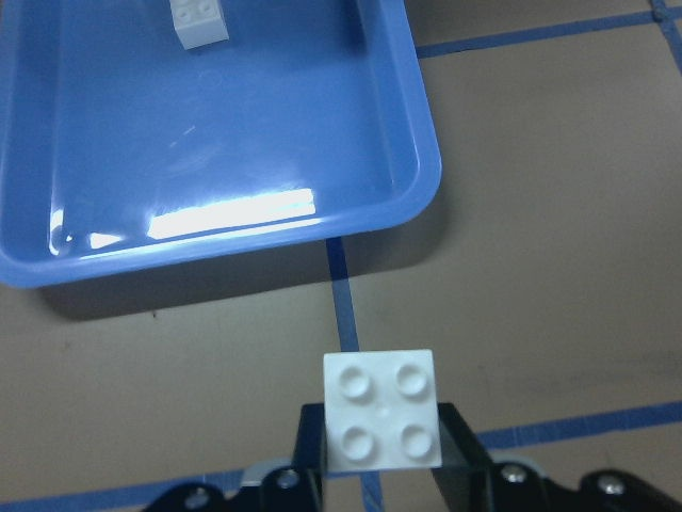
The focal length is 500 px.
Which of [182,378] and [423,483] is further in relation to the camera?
[182,378]

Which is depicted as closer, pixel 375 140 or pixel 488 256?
pixel 488 256

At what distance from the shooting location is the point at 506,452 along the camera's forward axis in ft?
0.817

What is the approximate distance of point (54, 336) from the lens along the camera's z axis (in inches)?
11.30

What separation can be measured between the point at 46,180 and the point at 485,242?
277 millimetres

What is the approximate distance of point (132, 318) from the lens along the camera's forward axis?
28.7 cm

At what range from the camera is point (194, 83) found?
336 millimetres

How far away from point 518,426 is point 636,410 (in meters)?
0.061

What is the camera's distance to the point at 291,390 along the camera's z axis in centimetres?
26.8

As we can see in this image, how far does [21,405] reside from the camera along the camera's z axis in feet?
0.903

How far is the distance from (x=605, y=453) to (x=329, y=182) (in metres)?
0.209

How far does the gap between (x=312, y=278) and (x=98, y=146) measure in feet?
0.561

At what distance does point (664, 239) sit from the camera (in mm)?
279

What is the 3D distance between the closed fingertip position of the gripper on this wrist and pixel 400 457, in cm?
2.6

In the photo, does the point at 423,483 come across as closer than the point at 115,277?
Yes

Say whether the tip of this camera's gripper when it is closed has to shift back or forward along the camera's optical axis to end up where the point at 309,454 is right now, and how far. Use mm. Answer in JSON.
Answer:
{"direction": "back", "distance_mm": 34}

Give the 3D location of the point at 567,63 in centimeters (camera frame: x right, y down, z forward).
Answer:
(14.5, -12.5, 32.1)

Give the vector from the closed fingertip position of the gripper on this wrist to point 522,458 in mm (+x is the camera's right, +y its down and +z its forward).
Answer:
(74, 39, 76)

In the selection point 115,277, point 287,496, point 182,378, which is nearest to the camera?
point 287,496

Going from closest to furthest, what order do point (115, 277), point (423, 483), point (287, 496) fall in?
point (287, 496), point (423, 483), point (115, 277)

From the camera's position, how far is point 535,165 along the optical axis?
0.983ft

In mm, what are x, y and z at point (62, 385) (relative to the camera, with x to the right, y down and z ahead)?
(-158, 73, 278)

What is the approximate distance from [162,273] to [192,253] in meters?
0.042

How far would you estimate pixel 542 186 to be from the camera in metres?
0.295

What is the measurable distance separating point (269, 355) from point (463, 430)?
0.156 m

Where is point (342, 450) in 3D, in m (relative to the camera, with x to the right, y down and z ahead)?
(0.000, 0.053, 0.135)

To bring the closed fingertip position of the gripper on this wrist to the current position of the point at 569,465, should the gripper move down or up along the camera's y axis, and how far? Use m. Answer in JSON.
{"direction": "down", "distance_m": 0.047}
